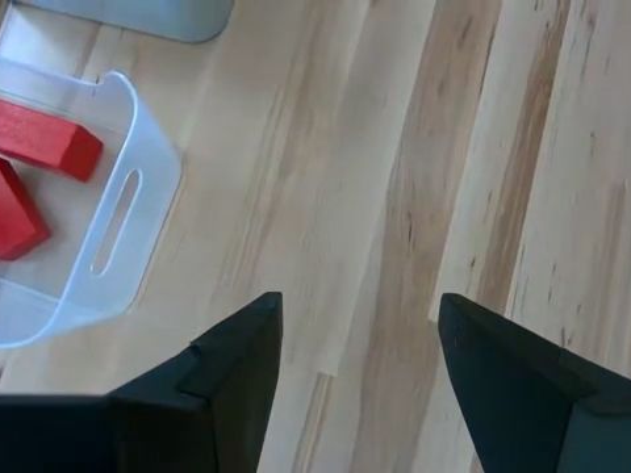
Please report the distance between the lens and point (79, 174).
27.5 centimetres
Compute the depth of point (312, 76) in camera coordinates.
28.9 centimetres
Guess how far point (339, 386) is from the lens.
25.6 centimetres
Depth reading at point (592, 273)?
25.4 centimetres
Say whether point (308, 293) is located less than 10 centimetres from the camera that shot this.
no
distance from point (592, 273) to point (339, 386)?
17.0 centimetres
Guess how far point (368, 272) is from the lens.
26.5 centimetres
How far apart, point to point, are point (308, 293) and point (218, 63)?
16.9 centimetres
